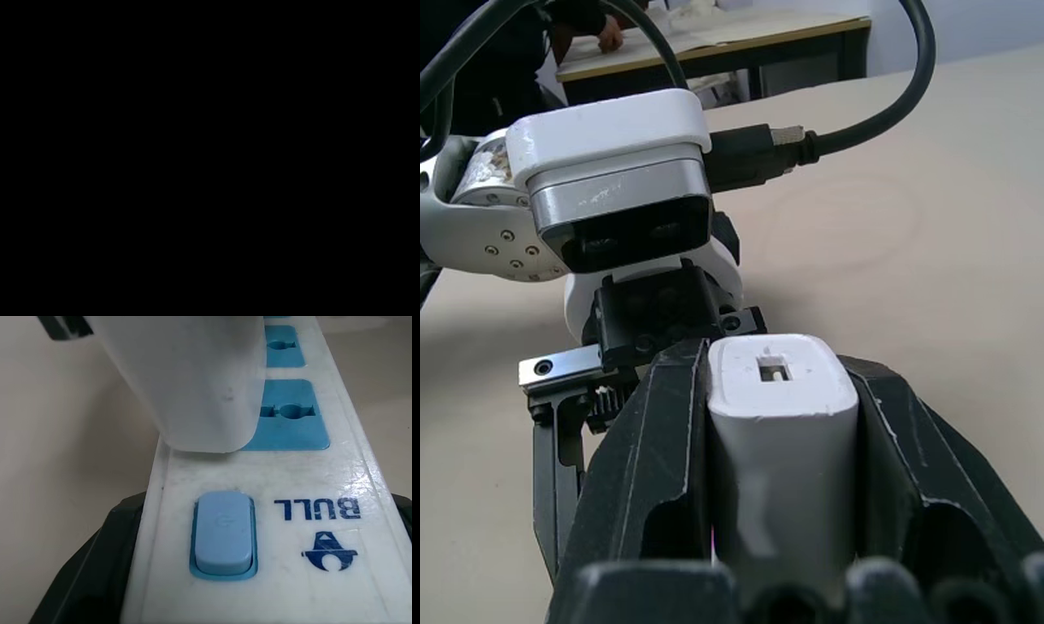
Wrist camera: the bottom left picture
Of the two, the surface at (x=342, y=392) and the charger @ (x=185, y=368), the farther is the surface at (x=342, y=392).
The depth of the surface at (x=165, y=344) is 0.050 metres.
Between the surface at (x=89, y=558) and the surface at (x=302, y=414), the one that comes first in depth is the surface at (x=89, y=558).
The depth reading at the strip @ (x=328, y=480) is 0.074 metres.
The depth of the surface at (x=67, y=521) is 0.112 metres.
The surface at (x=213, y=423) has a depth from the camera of 0.063 metres.
